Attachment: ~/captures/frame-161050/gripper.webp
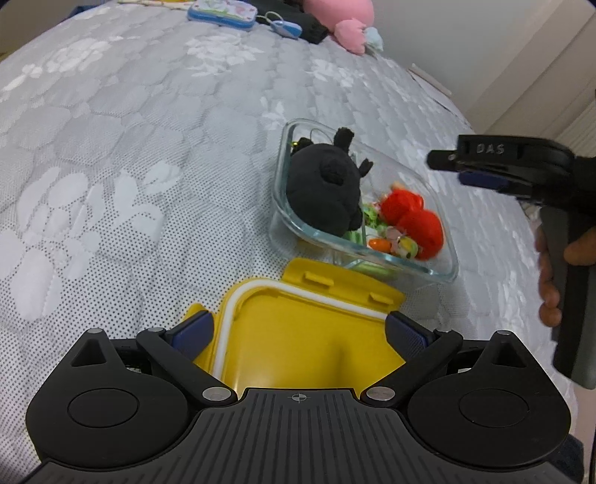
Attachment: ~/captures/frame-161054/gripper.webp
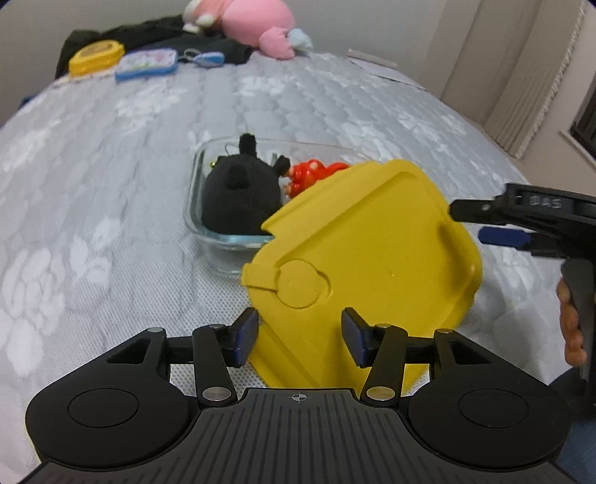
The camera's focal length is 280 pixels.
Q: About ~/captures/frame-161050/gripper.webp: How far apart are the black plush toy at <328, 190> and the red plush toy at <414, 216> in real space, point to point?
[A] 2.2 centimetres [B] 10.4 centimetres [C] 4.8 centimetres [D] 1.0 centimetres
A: B
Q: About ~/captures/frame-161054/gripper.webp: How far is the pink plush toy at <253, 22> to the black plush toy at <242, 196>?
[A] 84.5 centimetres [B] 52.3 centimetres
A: A
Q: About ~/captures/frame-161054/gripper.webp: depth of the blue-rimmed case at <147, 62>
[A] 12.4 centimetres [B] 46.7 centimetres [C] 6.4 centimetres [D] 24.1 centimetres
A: B
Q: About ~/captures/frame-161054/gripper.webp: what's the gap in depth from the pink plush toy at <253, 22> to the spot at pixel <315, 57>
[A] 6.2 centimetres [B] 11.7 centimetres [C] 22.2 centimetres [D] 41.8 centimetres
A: C
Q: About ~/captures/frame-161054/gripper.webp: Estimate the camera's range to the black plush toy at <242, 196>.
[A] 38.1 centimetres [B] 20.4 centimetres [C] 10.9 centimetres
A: B
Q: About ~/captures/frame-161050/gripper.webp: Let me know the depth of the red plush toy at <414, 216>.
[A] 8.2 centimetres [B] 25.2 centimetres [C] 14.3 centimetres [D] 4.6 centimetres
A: B
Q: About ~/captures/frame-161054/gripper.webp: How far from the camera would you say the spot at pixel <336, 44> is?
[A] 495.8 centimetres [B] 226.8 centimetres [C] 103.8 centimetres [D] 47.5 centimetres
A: C
